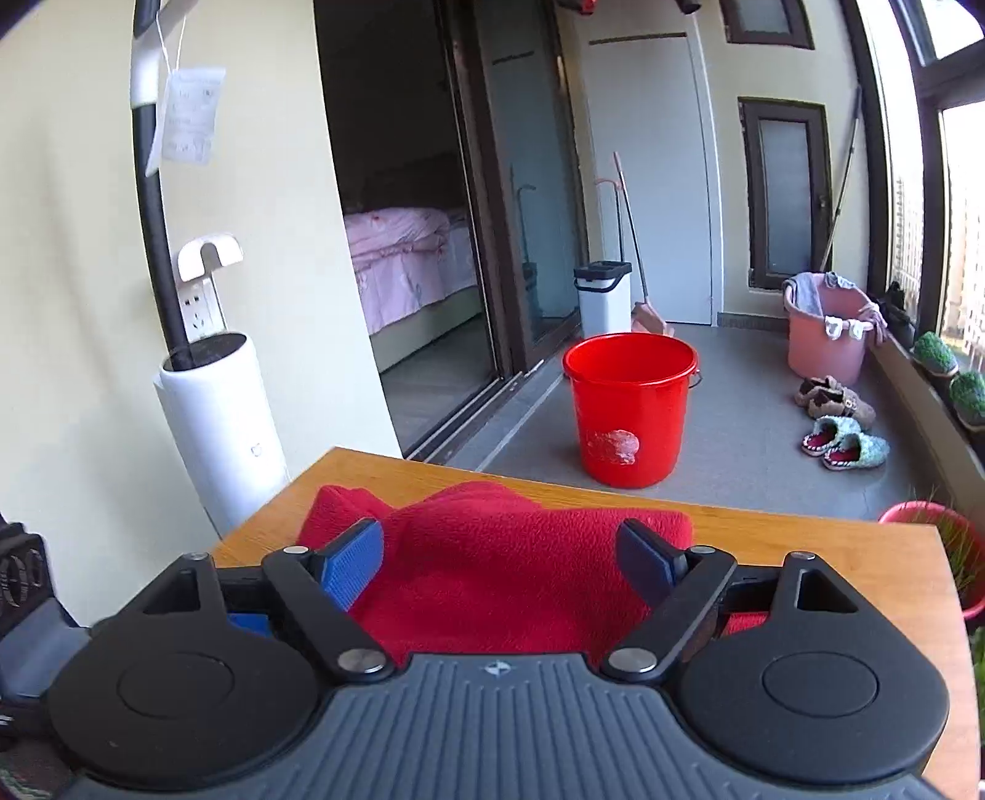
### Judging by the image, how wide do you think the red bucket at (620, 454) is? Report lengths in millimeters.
281 millimeters.

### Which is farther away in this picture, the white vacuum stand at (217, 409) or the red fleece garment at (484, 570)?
The white vacuum stand.

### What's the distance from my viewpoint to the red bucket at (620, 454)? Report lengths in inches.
43.1 inches.

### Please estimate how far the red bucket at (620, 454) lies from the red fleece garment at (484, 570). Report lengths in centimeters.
94.4 centimeters.

